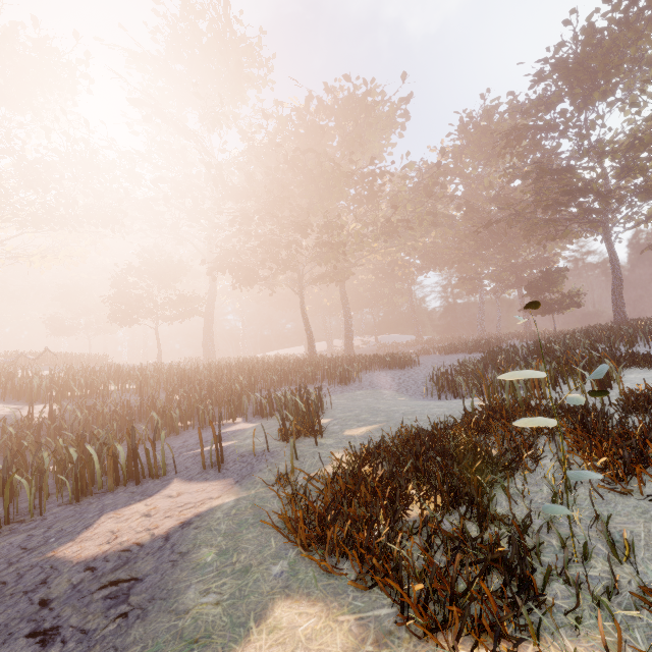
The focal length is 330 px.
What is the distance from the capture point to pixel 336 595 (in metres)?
2.97

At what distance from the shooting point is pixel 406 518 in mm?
4078

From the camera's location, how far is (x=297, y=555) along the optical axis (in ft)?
11.9

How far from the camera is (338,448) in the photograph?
729 centimetres

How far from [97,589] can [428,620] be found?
347 cm

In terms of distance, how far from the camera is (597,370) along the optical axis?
2934 millimetres

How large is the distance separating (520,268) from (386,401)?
43275 mm

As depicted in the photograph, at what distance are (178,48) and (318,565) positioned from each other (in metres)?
47.9

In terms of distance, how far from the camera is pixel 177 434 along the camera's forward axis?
1190 centimetres

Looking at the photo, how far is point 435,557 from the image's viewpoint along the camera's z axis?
3307 millimetres

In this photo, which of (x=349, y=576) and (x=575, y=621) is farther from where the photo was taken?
(x=349, y=576)

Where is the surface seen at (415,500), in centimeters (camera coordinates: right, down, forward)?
(120, 235, 438)

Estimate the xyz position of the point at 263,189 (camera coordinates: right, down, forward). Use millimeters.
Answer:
(-6258, -13585, 32562)

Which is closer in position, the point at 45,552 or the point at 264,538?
the point at 264,538

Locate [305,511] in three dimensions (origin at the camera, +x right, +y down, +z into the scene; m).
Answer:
(-0.29, 2.55, 4.47)

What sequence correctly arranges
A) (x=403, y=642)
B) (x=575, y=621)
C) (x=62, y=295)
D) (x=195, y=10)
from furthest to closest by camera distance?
1. (x=62, y=295)
2. (x=195, y=10)
3. (x=403, y=642)
4. (x=575, y=621)

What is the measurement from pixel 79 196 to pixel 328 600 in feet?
128

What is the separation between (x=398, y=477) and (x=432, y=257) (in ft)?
191

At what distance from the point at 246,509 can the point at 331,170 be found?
34.3 m

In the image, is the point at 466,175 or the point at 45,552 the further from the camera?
the point at 466,175

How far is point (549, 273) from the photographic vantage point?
36406 millimetres

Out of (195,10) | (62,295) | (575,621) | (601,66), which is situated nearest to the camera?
(575,621)

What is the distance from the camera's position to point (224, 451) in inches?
336
